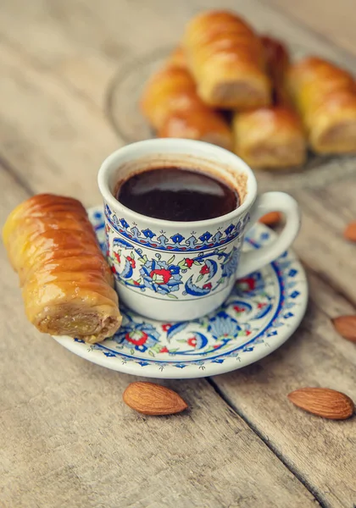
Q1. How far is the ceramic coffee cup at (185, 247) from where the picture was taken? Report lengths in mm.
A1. 379mm.

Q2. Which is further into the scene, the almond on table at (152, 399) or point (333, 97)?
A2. Point (333, 97).

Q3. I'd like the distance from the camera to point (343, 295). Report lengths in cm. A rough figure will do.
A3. 44cm.

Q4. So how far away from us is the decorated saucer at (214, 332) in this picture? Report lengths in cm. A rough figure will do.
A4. 40cm.

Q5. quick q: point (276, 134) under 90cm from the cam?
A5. Yes.

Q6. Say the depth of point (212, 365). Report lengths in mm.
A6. 379mm.

